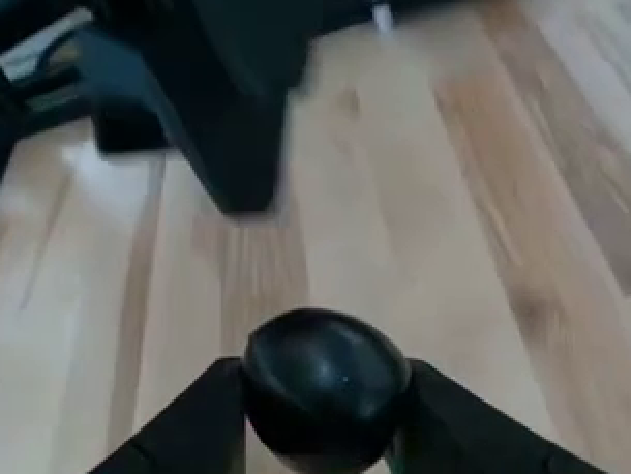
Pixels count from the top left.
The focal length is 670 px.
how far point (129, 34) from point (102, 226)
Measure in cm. ~27 cm.
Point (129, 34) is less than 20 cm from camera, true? Yes.
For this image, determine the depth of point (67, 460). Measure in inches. ~12 in.
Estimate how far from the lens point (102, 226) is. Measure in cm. ~42 cm.
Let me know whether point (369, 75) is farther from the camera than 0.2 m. Yes.
